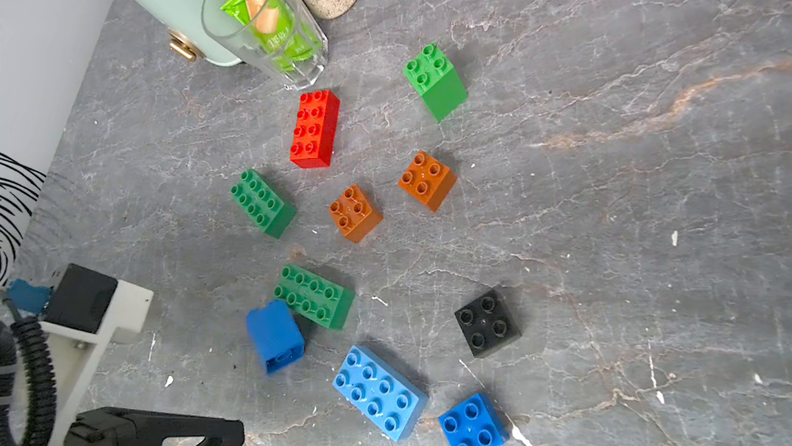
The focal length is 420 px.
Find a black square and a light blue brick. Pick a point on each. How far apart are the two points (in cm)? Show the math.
Black square: pixel (484, 321), depth ≈ 27.4 cm
Light blue brick: pixel (369, 383), depth ≈ 29.8 cm
Gap in the image plane ≈ 9.0 cm
Depth gap = 29.8 − 27.4 = 2.4 cm
Straight-line distance = √(gap in the image plane² + depth gap²) = √(9.0² + 2.4²) = 9.3 cm
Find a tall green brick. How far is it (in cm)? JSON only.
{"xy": [265, 207], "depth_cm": 38.0}
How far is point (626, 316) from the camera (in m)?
0.260
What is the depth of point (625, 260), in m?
0.268
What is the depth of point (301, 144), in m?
0.380
